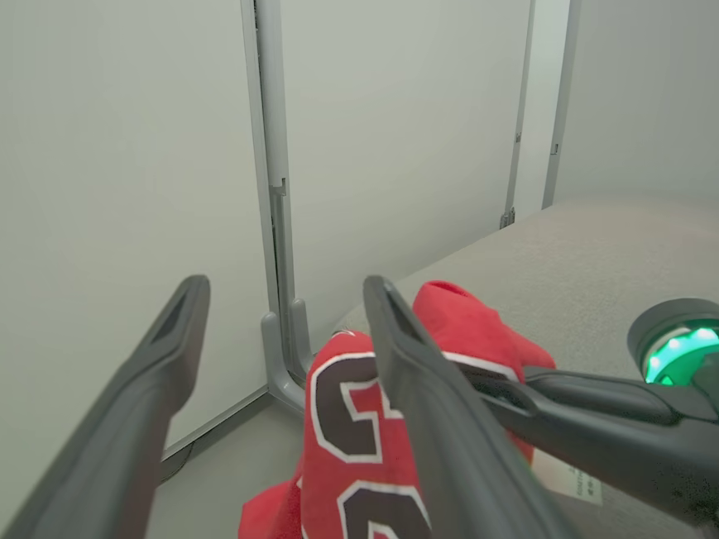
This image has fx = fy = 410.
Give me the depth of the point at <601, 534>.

roughly 36.5 centimetres

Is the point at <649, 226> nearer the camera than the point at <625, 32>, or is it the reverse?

the point at <649, 226>

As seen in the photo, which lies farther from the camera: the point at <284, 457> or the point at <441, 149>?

the point at <441, 149>

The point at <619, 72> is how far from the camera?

roughly 123.1 centimetres

